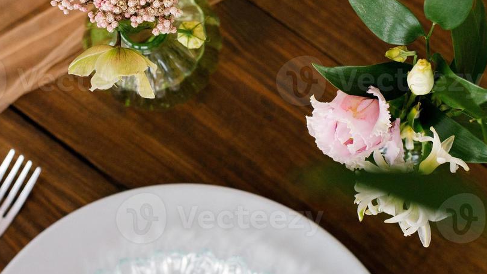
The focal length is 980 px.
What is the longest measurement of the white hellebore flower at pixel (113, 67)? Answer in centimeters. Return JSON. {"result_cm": 4.6}
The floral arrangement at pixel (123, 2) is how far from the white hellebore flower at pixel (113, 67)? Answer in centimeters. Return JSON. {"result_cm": 3.7}
